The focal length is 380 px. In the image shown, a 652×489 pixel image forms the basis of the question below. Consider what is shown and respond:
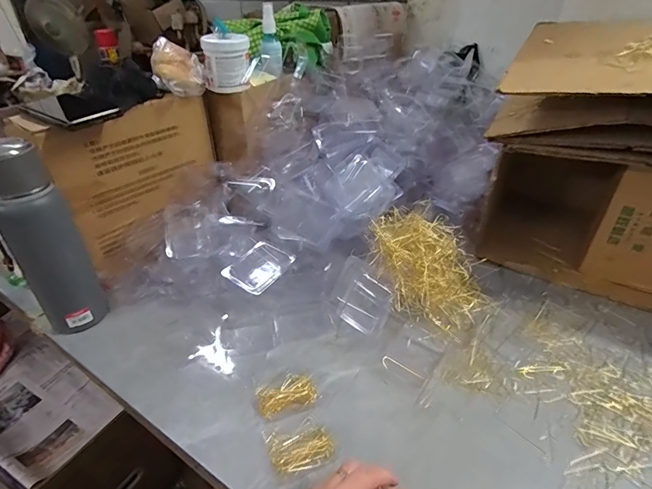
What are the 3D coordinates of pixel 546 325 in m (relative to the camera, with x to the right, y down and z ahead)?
(0.330, 0.124, 0.592)

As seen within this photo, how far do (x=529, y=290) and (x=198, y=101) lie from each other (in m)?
0.654

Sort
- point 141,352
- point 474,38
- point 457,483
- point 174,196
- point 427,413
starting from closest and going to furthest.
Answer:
point 457,483, point 427,413, point 141,352, point 174,196, point 474,38

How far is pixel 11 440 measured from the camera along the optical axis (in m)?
0.761

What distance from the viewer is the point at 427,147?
0.713m

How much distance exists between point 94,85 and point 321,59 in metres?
0.433

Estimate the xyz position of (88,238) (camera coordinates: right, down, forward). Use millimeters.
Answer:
(-394, -9, 611)

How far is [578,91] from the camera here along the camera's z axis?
52.0 cm

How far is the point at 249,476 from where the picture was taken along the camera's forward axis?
39.3 cm

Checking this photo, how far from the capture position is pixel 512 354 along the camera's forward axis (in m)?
0.541

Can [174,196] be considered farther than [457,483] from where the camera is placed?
Yes

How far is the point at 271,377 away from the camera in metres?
0.498

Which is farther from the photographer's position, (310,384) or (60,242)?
(60,242)

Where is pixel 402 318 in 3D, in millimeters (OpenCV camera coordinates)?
(110, 109, 561)

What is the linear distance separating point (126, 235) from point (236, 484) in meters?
0.462

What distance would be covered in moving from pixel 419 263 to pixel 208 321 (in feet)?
1.082

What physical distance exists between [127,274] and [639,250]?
0.823 meters

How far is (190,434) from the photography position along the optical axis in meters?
0.433

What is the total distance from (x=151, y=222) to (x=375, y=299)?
1.404ft

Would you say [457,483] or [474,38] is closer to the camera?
[457,483]

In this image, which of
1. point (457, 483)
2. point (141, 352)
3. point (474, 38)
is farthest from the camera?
point (474, 38)

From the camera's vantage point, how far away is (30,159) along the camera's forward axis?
62.4cm

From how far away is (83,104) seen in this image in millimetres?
551
